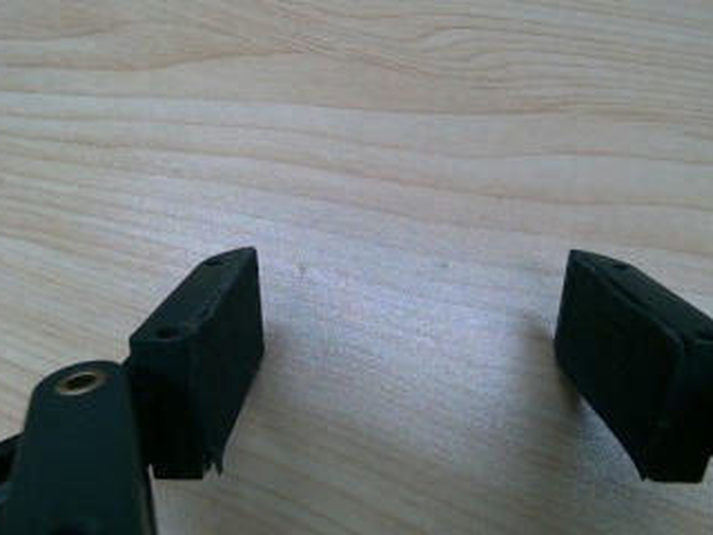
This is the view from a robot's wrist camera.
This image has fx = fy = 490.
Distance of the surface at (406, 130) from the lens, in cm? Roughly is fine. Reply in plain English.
The z-distance from the camera to the surface at (406, 130) is 14 cm.
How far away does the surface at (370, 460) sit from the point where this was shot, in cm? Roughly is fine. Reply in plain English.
The distance from the camera to the surface at (370, 460) is 9 cm.
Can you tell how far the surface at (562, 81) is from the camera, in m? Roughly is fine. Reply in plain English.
From the viewpoint of this photo, the surface at (562, 81) is 0.14 m away.
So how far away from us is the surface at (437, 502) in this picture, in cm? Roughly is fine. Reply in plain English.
The camera is separated from the surface at (437, 502) by 9 cm.
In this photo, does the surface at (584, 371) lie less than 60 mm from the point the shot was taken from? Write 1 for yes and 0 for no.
0
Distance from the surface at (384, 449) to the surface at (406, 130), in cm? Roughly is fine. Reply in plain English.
The surface at (406, 130) and the surface at (384, 449) are 8 cm apart.
